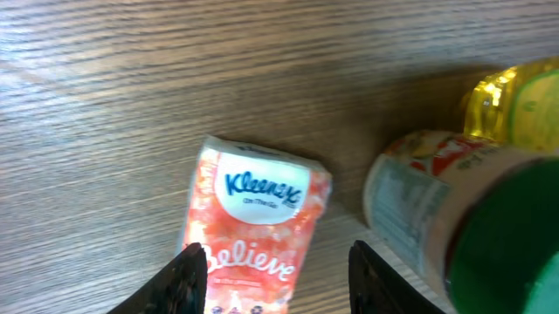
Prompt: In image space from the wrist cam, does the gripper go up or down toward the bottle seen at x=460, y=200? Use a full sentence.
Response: To aim directly at the bottle seen at x=460, y=200, the end effector must shift, in its own camera frame, up.

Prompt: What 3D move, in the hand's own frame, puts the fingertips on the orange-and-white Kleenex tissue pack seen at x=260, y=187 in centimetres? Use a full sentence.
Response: For the jaws to reach the orange-and-white Kleenex tissue pack seen at x=260, y=187, they need to travel 0.7 centimetres left, 0.9 centimetres up and 3.0 centimetres forward.

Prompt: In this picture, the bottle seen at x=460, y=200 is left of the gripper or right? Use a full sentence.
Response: To reach the bottle seen at x=460, y=200, the hand has to go right.

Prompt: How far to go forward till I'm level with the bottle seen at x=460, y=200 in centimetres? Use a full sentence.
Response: The fingertips would draw even with the bottle seen at x=460, y=200 after a forward move of 0.5 centimetres.

